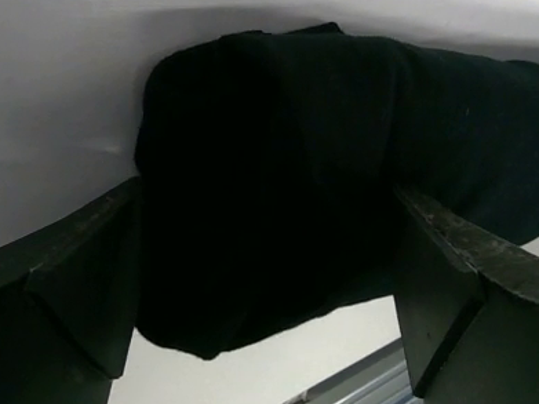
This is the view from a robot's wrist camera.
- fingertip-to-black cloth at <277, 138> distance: 1.2 inches
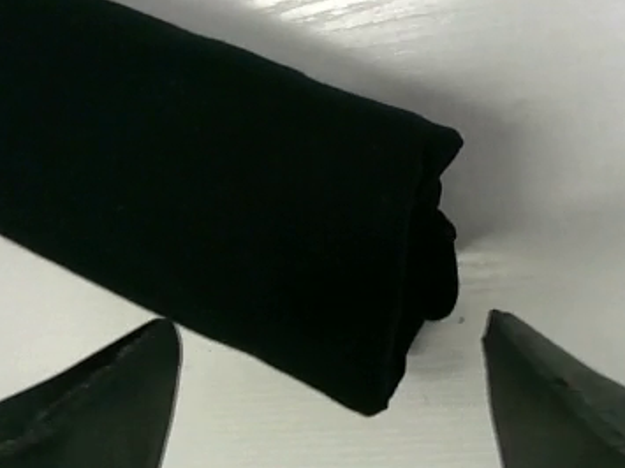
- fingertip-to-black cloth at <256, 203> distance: 1.8 inches
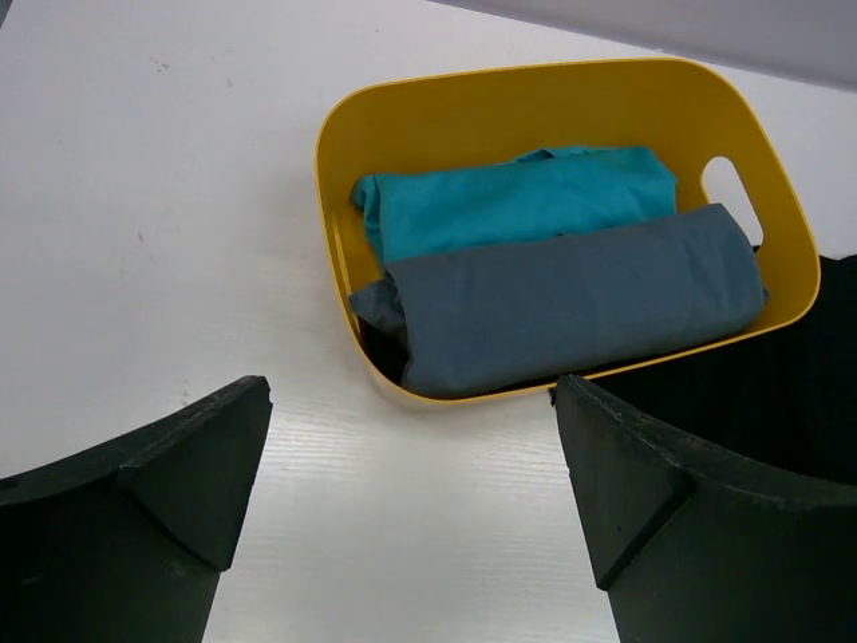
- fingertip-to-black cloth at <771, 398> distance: 15.6 inches
